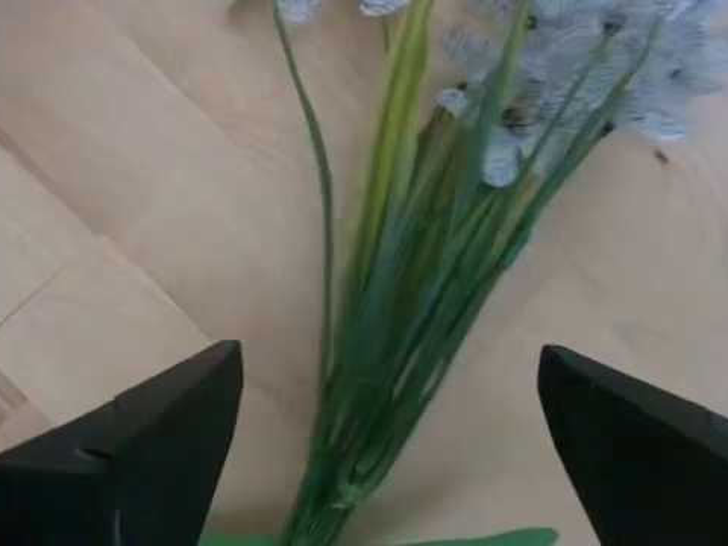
Measured in 3D, the distance from point 634,205 to point 522,149 is seven centimetres.
The Euclidean distance from point 14,264 to point 226,279 measures six centimetres.
The depth of point 226,279 is fifteen centimetres.
